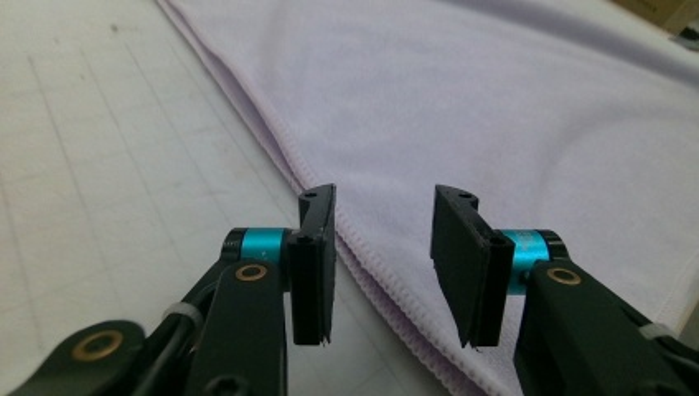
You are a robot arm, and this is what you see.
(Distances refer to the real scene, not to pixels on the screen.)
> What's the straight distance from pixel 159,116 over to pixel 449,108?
about 0.151 meters
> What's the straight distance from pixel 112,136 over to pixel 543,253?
about 0.158 meters
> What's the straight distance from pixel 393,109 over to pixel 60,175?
about 0.150 meters
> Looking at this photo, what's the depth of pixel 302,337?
about 0.074 meters
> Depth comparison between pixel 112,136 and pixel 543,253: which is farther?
pixel 112,136
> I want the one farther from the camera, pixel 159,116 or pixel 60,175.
pixel 159,116
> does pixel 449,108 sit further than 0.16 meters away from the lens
yes
